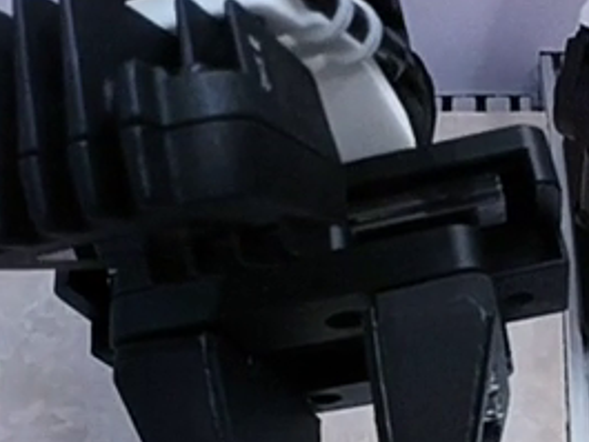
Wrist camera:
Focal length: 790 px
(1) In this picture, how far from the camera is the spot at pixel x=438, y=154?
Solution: Approx. 13.6 centimetres
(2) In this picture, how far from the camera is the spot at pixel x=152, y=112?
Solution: Approx. 6.3 centimetres
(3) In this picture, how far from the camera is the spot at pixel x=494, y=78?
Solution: Approx. 70.0 centimetres
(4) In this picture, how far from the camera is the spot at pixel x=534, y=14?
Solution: Approx. 64.6 centimetres
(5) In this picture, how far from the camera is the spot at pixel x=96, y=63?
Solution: Approx. 6.5 centimetres
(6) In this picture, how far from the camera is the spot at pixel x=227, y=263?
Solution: Approx. 13.8 centimetres
